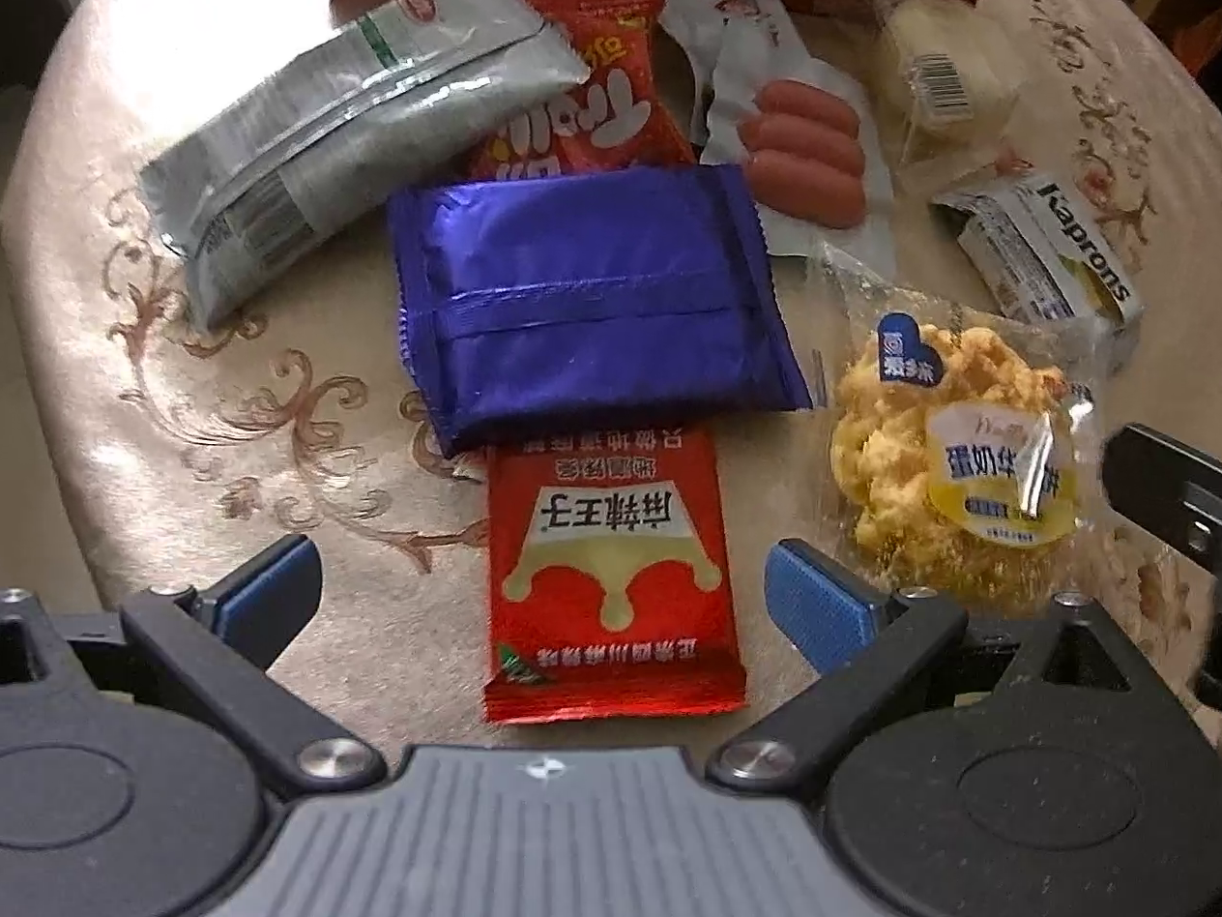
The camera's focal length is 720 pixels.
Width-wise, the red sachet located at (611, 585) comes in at 2.2 inches.
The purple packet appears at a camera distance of 7.0 inches.
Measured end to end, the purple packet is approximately 3.9 inches.
